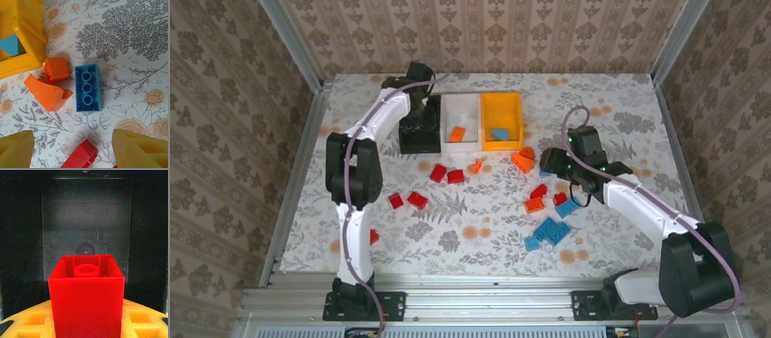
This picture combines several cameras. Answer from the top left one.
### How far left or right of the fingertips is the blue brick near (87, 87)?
2.2 centimeters to the right

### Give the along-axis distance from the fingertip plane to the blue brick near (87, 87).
9.9 centimeters

